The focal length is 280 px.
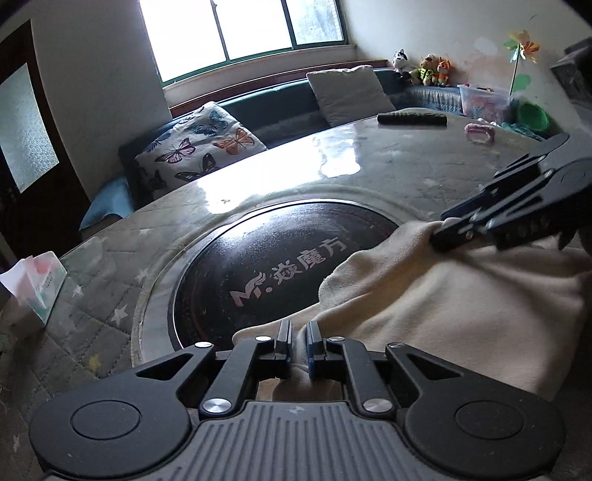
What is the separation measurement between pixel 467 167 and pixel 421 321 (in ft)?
0.981

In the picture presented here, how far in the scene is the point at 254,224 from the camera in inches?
12.26

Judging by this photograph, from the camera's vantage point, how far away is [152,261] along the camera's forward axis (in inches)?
11.74

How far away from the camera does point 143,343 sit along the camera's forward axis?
0.684ft

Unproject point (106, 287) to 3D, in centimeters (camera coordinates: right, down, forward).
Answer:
(-23.9, 3.4, 28.1)

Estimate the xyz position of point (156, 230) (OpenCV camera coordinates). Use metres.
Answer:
(-0.204, -0.043, 0.360)

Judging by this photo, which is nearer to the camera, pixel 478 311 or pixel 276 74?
pixel 478 311

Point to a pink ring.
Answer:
(479, 131)

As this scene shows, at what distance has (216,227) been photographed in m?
0.326

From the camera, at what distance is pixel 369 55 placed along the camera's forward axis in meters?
2.228

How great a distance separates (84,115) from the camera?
3.884 ft

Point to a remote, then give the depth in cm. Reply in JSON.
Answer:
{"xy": [411, 119], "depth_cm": 52.1}

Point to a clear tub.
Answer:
[481,100]

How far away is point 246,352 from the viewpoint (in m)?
0.092

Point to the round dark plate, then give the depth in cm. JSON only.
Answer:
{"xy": [278, 252], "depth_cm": 26.4}

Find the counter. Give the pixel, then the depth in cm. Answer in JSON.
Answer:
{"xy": [370, 159], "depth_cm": 39.1}

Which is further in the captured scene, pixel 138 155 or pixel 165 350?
pixel 138 155

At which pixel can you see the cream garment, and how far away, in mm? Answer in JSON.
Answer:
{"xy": [444, 296], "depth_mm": 156}

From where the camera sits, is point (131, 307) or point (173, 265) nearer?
point (131, 307)

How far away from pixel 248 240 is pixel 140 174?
1412 millimetres

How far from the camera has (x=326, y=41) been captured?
2.252 metres

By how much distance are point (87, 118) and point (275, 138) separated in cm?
131.2

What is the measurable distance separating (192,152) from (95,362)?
1.321m
